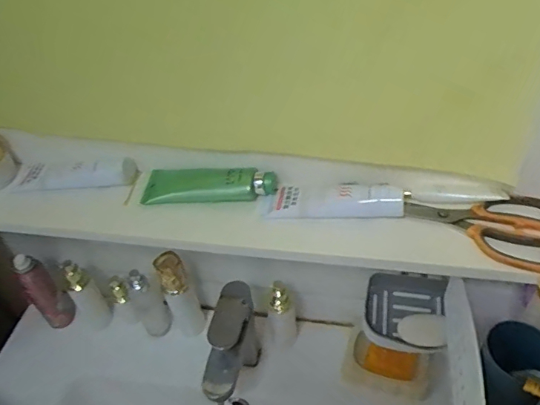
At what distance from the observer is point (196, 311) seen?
0.793 metres

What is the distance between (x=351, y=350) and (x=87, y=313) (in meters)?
0.439

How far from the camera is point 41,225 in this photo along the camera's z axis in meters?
0.545

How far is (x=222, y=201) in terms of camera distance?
1.802 ft

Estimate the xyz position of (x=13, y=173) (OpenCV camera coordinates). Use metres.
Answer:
(-0.320, -0.036, 0.599)

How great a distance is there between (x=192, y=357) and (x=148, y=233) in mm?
323

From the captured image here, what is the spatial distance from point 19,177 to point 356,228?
0.413m

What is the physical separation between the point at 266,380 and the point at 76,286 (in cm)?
32.0

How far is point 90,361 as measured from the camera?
0.784 metres

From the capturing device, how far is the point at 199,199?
55.2 cm

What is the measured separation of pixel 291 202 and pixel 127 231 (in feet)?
0.609

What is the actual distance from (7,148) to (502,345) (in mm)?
589

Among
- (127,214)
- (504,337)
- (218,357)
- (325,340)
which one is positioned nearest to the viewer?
(504,337)

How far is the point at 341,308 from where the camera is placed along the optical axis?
78.6 centimetres

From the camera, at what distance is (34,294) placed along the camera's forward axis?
0.747 meters

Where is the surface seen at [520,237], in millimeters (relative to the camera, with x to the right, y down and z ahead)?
(254, 36, 487)

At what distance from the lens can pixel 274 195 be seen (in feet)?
1.789

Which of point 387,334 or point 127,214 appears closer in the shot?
point 127,214

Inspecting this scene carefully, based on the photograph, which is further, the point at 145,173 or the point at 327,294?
the point at 327,294

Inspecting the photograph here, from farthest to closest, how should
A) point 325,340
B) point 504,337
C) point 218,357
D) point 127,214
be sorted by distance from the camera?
point 325,340 > point 218,357 > point 127,214 > point 504,337

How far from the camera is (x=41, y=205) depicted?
0.577 meters

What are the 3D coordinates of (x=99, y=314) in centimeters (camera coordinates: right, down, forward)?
(-28.6, 18.6, 80.2)

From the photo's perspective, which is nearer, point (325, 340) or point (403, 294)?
point (403, 294)
